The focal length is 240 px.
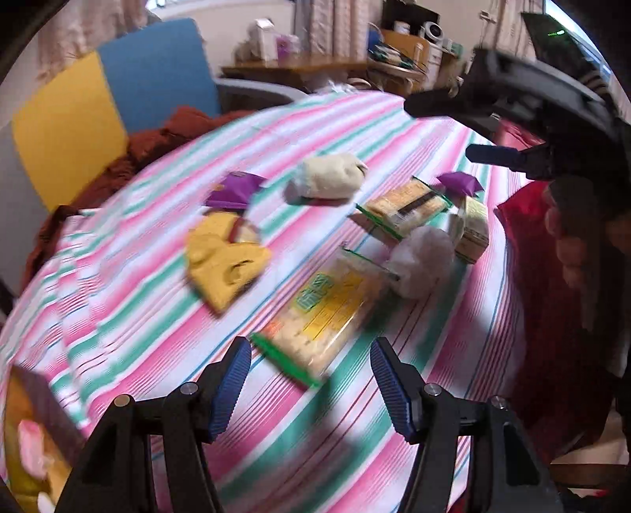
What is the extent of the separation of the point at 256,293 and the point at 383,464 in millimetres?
173

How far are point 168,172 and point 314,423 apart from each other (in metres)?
0.383

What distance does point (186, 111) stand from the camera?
350 millimetres

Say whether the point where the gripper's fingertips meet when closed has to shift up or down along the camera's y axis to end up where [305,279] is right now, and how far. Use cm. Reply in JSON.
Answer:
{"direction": "up", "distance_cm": 3.1}

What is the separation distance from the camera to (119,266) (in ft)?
0.709

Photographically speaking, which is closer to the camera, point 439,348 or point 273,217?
point 439,348

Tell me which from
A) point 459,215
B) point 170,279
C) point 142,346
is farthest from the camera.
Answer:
point 459,215

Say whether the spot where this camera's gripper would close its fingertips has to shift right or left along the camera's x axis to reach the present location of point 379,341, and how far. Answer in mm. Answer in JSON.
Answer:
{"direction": "right", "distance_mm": 33}

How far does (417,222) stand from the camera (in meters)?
0.235

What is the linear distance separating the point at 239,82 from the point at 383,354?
0.952 m

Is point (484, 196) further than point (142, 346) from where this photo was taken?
Yes

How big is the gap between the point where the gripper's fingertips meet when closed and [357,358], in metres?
0.064

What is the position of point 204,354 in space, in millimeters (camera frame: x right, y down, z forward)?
(-85, 63, 175)

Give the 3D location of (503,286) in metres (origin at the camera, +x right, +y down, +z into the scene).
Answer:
(0.215, 0.012, 0.206)

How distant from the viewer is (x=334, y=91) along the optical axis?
0.816 m

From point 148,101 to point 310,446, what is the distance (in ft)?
3.226

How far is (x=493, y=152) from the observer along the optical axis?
0.496 ft

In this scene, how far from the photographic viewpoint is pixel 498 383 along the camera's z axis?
0.505 ft

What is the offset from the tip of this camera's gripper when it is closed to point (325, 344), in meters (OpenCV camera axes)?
(0.011, 0.012, 0.030)

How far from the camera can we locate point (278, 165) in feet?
1.017

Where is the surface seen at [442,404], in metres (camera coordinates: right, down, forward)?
(0.044, 0.043, 0.064)

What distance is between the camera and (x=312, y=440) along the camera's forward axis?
0.141 m

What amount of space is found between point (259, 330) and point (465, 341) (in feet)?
0.590

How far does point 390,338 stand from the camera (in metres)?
0.184

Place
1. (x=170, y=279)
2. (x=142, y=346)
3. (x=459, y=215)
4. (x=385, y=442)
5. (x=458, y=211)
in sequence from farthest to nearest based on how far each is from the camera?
(x=458, y=211)
(x=459, y=215)
(x=170, y=279)
(x=142, y=346)
(x=385, y=442)

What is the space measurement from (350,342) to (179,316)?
0.149 metres

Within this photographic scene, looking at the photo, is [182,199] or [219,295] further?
[182,199]
